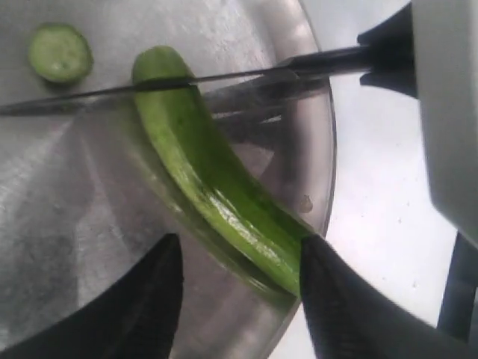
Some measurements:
Q1. Ignoring left-right and up-down, how far ahead of the fingers along the tool axis is the vegetable @ 198,157, in m? Just the number.
A1. 0.029

Q2. need to line the fingers up with the vegetable @ 198,157, which way, left or right?
A2. left

